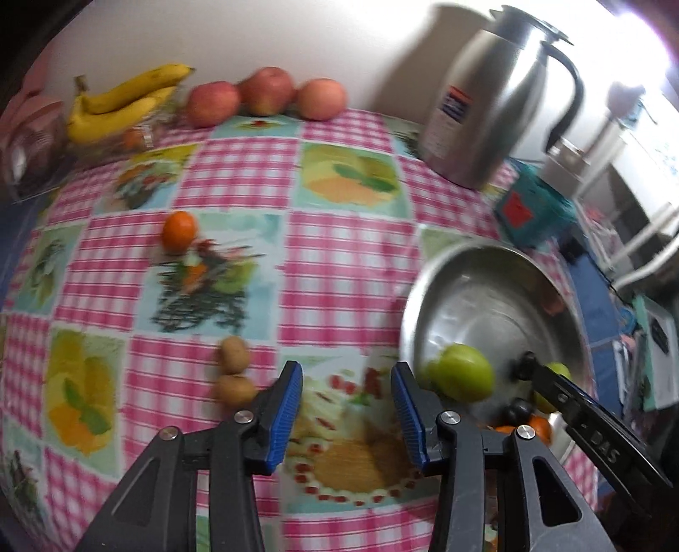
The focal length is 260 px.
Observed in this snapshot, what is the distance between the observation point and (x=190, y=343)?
0.166 metres

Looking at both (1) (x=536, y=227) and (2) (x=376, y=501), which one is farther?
(1) (x=536, y=227)

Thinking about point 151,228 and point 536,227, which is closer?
point 151,228

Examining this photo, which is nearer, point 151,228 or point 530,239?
point 151,228

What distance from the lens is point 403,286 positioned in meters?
0.218

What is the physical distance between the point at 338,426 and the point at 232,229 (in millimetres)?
182

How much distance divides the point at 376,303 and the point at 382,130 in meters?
0.285

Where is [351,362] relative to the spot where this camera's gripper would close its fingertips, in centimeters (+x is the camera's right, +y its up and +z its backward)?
(0.5, -1.1, -5.3)

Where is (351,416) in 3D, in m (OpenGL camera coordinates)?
(0.005, -0.081, -0.168)

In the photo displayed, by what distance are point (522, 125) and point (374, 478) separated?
393 millimetres

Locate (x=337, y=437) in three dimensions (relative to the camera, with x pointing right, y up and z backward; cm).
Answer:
(-0.5, -9.4, -16.0)

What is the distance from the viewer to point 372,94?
32.3cm

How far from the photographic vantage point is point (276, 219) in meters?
0.222

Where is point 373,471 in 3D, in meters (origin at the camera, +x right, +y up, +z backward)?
(0.020, -0.120, -0.153)

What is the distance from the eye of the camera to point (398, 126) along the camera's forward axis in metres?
0.344

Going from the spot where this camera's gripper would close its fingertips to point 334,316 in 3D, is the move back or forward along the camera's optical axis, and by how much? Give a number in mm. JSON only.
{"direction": "forward", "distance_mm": 65}

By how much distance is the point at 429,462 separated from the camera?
0.204 feet

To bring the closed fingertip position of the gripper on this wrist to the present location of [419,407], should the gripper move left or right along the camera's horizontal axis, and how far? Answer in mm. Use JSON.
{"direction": "right", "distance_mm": 27}

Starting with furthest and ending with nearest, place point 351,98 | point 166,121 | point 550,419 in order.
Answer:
point 351,98 > point 166,121 > point 550,419

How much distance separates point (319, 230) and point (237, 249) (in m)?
0.074

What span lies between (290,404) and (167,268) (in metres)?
0.172

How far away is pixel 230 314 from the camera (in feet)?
0.592

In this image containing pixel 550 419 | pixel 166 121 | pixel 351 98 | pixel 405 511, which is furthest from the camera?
pixel 351 98

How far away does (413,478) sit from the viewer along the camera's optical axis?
0.505ft

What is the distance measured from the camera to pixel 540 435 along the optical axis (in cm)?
15.0

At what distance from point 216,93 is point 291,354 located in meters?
0.342

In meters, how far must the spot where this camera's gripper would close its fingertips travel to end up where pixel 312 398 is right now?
0.054
